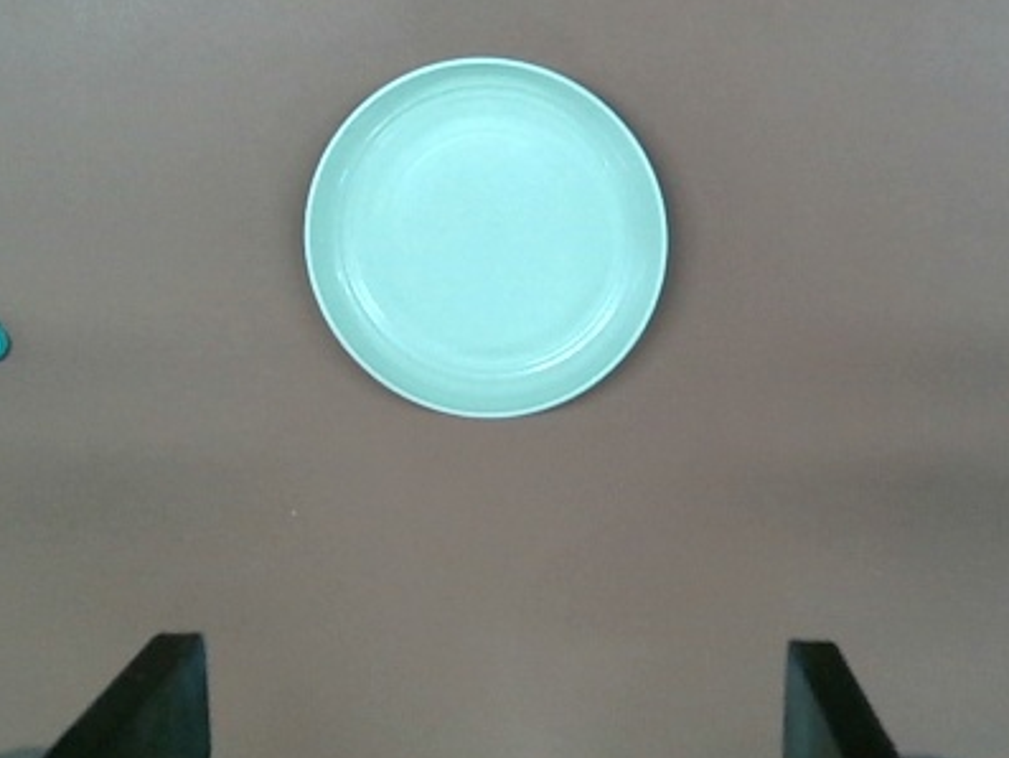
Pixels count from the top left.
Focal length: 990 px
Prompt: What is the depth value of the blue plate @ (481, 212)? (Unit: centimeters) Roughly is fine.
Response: In camera coordinates, the blue plate @ (481, 212) has a depth of 56 centimeters.

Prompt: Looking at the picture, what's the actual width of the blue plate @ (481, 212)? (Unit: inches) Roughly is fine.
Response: The physical width of the blue plate @ (481, 212) comes out to 8 inches.

